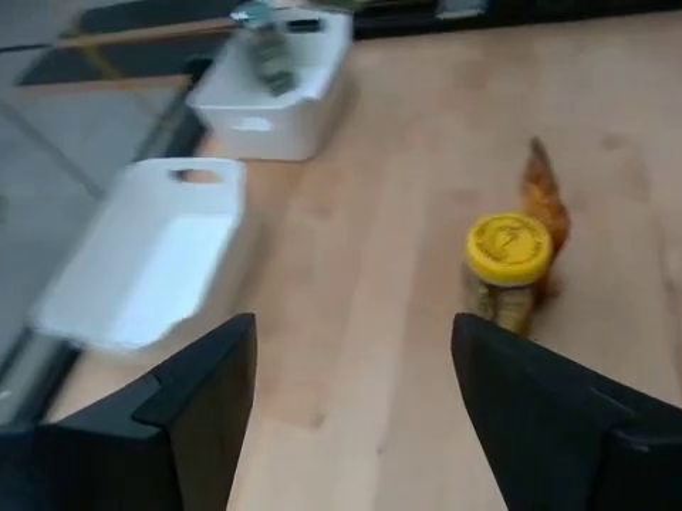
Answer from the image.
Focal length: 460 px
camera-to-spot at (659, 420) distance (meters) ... 0.061
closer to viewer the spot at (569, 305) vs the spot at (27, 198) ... spot at (569, 305)
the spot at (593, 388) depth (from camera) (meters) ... 0.070
